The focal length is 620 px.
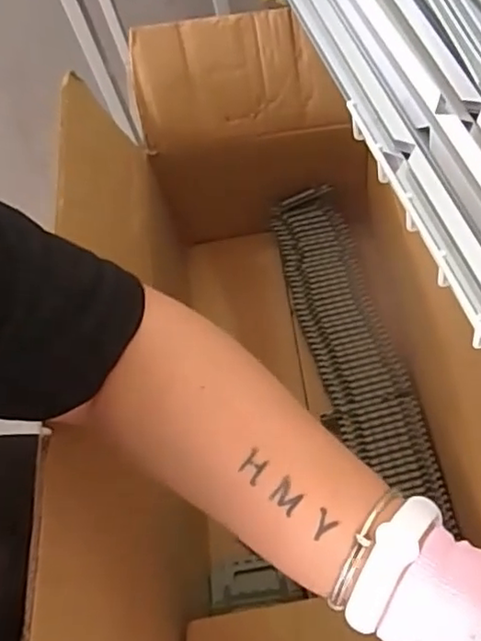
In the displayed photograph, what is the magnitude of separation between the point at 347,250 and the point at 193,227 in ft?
0.66

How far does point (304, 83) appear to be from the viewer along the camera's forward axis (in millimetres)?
627

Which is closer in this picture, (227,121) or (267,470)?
(267,470)

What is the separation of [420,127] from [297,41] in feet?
0.93

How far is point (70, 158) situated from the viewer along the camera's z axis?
0.60 metres

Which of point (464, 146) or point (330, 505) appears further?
point (464, 146)

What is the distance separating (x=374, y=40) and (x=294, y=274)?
0.34 metres

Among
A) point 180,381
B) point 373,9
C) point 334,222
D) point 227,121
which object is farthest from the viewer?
point 334,222

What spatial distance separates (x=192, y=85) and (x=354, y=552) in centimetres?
51.0

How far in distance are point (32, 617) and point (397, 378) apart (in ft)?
1.35

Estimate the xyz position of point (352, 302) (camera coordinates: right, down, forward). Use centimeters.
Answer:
(13.2, -2.3, 69.8)

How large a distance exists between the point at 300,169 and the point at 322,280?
0.431 feet

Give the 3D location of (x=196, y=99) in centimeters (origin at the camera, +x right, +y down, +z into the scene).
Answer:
(-4.3, -23.5, 65.6)

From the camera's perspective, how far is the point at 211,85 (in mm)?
643

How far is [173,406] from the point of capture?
33.6 cm

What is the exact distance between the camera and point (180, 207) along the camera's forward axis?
2.533ft

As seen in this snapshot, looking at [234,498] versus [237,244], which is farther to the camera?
[237,244]

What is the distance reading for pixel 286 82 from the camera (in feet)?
2.08

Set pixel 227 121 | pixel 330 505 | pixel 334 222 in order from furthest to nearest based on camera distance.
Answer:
pixel 334 222 → pixel 227 121 → pixel 330 505

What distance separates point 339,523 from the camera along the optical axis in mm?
299

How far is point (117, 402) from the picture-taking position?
0.35m

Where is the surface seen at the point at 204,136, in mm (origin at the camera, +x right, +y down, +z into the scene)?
(-36, -206, 686)

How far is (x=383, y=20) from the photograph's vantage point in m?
0.44
